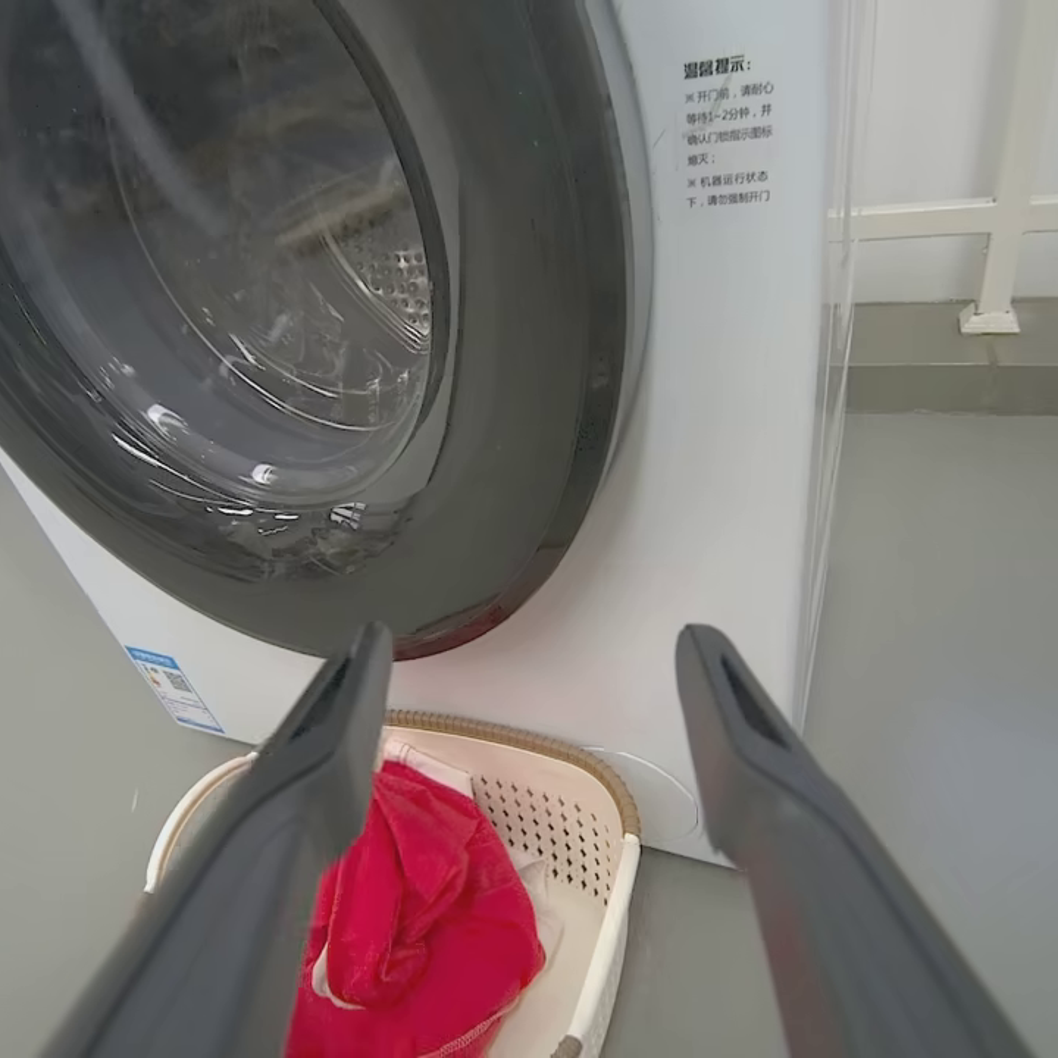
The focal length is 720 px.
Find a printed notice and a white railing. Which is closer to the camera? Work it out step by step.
Printed notice: at (728, 122), depth ≈ 23.8 cm
White railing: at (1010, 215), depth ≈ 88.9 cm
Compare the depths: 23.8 < 88.9
Closer: printed notice
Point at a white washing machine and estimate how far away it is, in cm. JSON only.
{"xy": [193, 266], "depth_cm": 44.7}
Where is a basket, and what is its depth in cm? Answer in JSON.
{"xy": [551, 795], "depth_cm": 47.3}
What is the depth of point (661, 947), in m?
0.47
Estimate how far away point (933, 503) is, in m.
0.79
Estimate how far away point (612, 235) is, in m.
0.24
